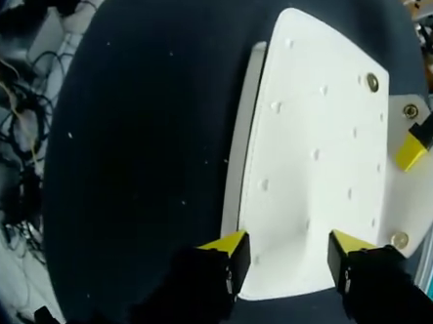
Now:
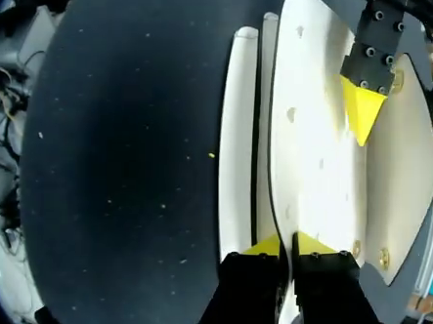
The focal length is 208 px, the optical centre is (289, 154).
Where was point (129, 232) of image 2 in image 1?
[150, 224]
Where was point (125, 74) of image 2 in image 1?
[151, 87]
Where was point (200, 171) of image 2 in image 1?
[215, 173]
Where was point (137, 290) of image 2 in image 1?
[152, 277]
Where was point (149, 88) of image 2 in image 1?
[172, 100]
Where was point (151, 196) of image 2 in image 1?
[172, 193]
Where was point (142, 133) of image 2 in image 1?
[166, 139]
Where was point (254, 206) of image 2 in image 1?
hidden
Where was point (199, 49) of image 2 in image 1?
[216, 68]
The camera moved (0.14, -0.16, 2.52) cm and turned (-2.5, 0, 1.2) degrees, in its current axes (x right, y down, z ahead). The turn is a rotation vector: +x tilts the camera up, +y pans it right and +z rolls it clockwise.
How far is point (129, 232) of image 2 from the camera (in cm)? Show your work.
In image 1: (150, 224)
Lens distortion: too large to triangulate
Depth: about 9.1 cm
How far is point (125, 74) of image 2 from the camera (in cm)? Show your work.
In image 1: (151, 87)
Lens distortion: too large to triangulate
Depth: about 9.0 cm
